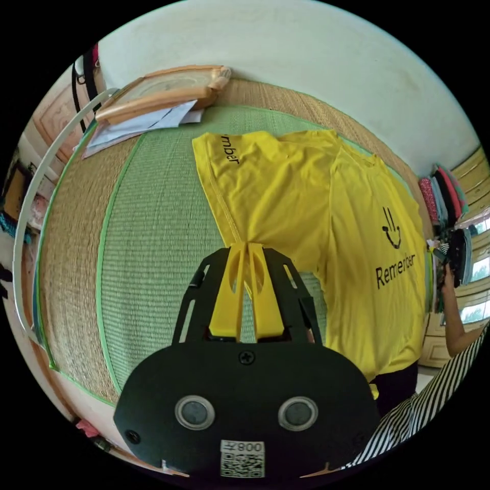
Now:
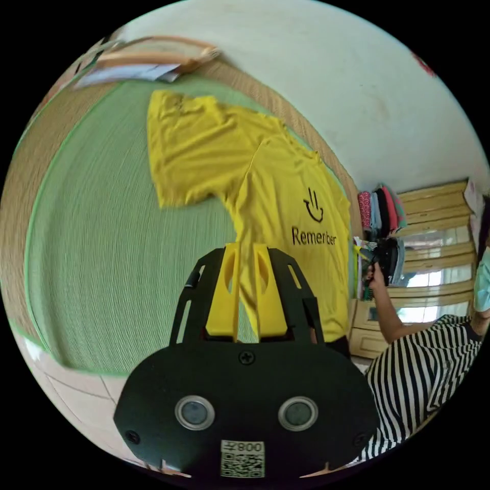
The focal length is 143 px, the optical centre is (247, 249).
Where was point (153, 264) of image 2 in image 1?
hidden
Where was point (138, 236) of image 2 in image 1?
hidden
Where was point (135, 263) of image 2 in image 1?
hidden
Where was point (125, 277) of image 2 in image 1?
hidden
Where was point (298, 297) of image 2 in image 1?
on the gripper
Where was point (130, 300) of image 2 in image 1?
hidden
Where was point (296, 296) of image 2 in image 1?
on the gripper
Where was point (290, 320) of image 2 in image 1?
on the gripper
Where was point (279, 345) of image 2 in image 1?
on the gripper
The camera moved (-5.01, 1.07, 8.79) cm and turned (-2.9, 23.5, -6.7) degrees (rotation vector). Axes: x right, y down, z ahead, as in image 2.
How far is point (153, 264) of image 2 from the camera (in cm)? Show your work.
Match in image 1: hidden, so can't triangulate
Depth ≈ 14.1 cm
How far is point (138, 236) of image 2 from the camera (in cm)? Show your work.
Match in image 1: hidden, so can't triangulate
Depth ≈ 13.2 cm
